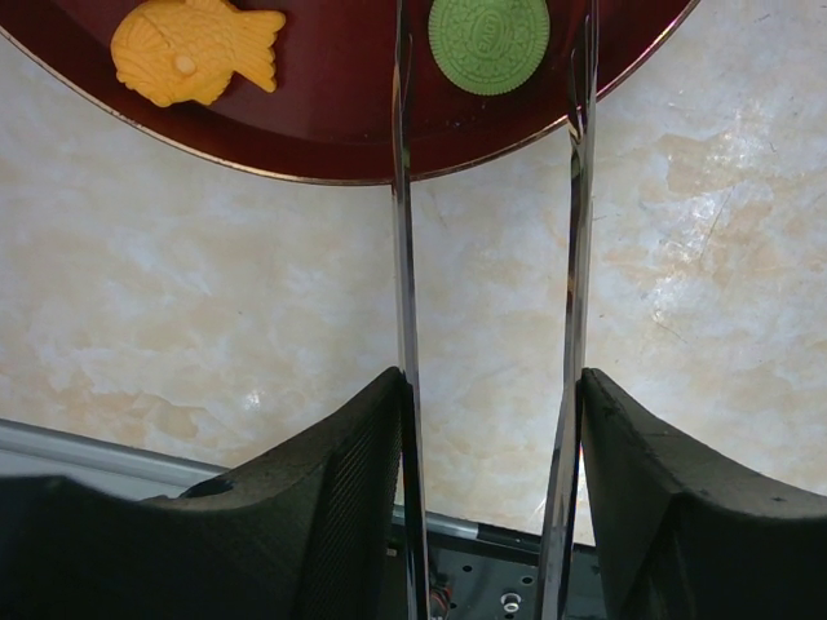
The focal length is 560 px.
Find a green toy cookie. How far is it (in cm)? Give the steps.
Location: (489, 32)
Edges: (430, 47), (545, 47)
Span in pixels = 545 - 430 = 115 px
Physical span: about 4.3 cm
Distance = focal length * physical span / span in pixels = 560 * 4.3 / 115 = 20.9 cm
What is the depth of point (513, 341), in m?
0.283
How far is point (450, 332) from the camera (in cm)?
28.1
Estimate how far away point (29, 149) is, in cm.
23.8
